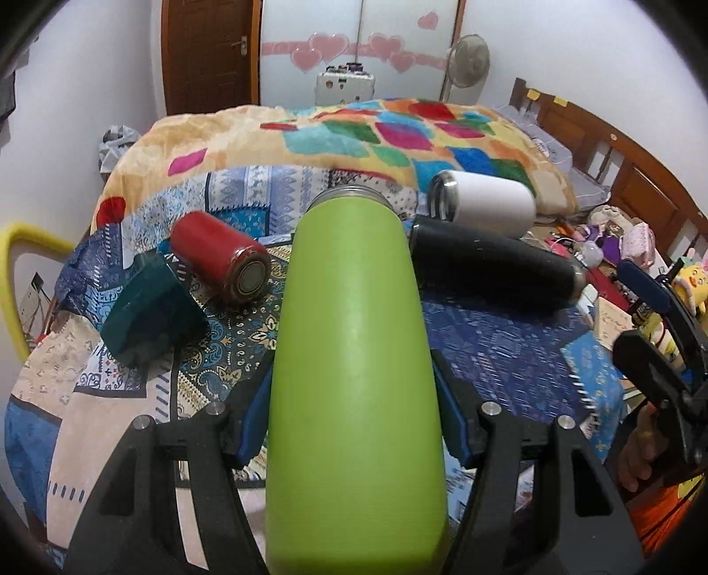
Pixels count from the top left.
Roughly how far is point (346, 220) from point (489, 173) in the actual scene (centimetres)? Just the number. 73.8
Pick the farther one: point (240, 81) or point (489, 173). point (240, 81)
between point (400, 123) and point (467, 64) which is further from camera point (467, 64)
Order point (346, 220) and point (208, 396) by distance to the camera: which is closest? point (346, 220)
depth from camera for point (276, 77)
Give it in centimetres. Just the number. 145.0
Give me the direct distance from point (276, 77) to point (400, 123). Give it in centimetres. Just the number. 139.5
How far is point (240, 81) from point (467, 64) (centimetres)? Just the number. 188.0
